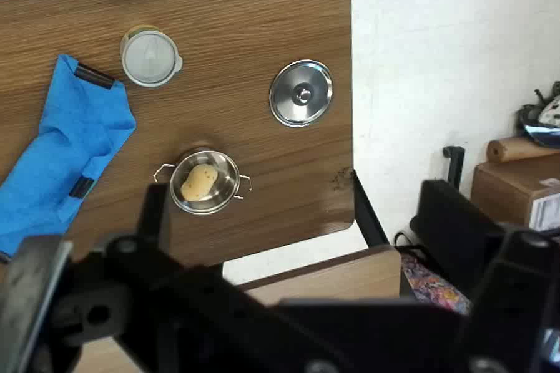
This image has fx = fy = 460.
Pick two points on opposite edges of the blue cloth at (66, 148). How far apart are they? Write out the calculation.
Physical size ≈ 27.2 cm
Edges: (10, 257), (100, 85)
Size in pixels = √((100 - 10)² + (257 - 85)²) = 194 px
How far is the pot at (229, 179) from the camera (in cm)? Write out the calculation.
Physical size ≈ 9.9 cm
Edges: (185, 156), (224, 208)
Size in pixels = √((224 - 185)² + (208 - 156)²) = 65 px
Distance from the camera = focal length × physical size / size in pixels = 460 × 9.9 / 65 = 70.1 cm
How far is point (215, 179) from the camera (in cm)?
65.6
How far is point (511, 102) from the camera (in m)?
1.519
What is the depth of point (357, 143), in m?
1.448
